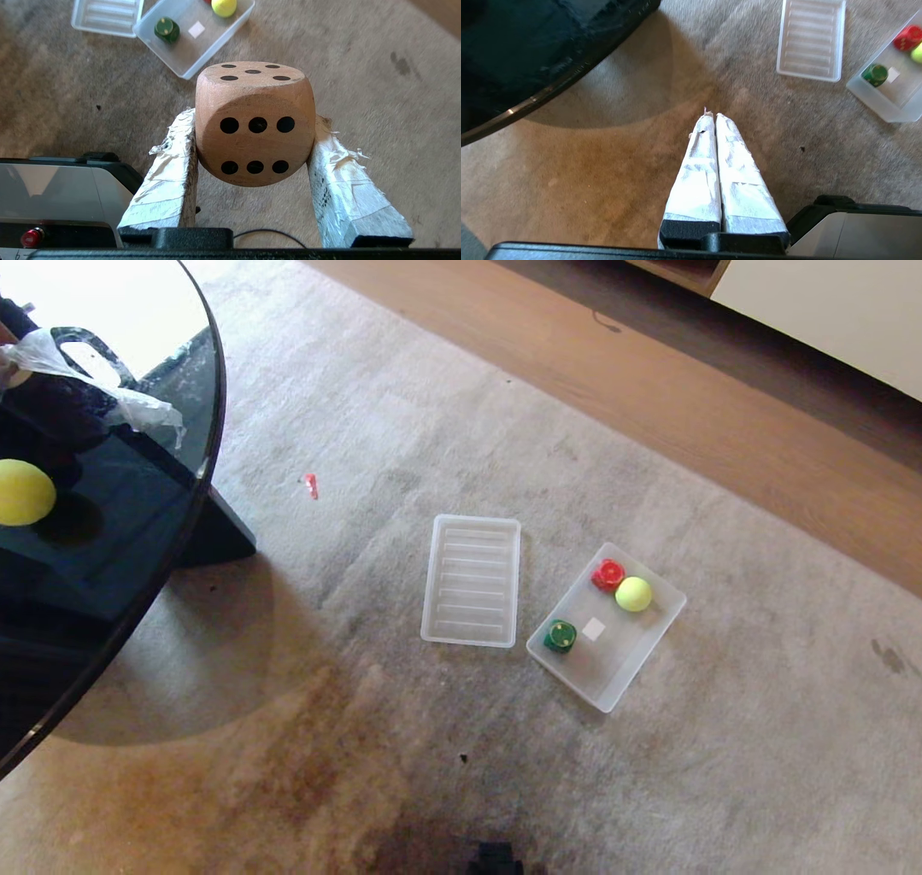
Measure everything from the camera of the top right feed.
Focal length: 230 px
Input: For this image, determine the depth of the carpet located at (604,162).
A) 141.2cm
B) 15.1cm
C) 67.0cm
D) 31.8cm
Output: C)
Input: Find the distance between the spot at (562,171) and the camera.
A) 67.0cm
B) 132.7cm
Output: A)
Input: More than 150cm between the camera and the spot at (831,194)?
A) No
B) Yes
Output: A)
